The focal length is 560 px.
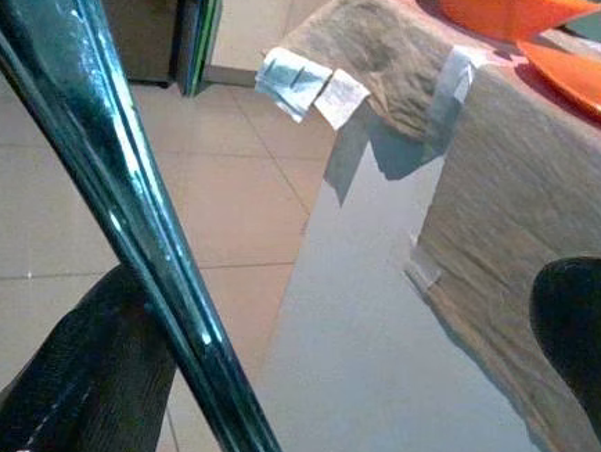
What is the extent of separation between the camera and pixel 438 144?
0.508m

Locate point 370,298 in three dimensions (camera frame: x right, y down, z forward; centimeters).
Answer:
(7.9, 8.2, 62.9)

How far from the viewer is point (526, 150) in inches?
16.06

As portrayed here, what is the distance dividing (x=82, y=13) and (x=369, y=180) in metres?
0.575

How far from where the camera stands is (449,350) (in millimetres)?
506

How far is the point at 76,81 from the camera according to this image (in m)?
0.070

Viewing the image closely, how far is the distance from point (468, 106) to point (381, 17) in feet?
0.565

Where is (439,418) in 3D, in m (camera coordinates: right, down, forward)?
(0.131, 0.180, 0.518)

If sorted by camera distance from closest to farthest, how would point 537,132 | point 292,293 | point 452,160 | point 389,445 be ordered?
point 537,132
point 452,160
point 389,445
point 292,293

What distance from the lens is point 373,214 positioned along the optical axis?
2.051ft

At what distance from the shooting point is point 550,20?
49.2 cm

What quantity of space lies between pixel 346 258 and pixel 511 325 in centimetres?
27.7

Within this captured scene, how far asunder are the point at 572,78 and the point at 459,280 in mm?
192

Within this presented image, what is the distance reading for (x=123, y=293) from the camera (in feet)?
0.269

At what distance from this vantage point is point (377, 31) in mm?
584

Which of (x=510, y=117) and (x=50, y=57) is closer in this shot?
(x=50, y=57)

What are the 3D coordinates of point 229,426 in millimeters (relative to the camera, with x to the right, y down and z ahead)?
(-10, 29, 80)

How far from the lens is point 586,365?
8.5 cm

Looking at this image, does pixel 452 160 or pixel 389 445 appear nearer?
pixel 452 160

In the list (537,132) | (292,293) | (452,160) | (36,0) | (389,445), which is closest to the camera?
(36,0)

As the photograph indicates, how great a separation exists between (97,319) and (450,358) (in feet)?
1.546
